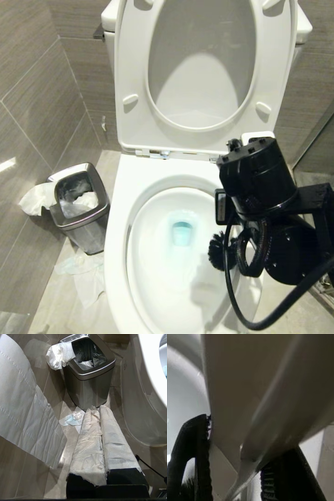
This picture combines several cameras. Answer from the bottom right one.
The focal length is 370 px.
Can you tell how far the surface at (189, 391) is from the camera?
36.8 cm
So how far away from us is the surface at (172, 384) in this picture?
37.8 cm
The surface at (173, 406) is how far from the camera?
40.1 cm
Guess how far the surface at (181, 361) is from the lens.
35.7 cm
How much is the distance from the surface at (181, 361) to the surface at (189, 391)?
3.1 cm
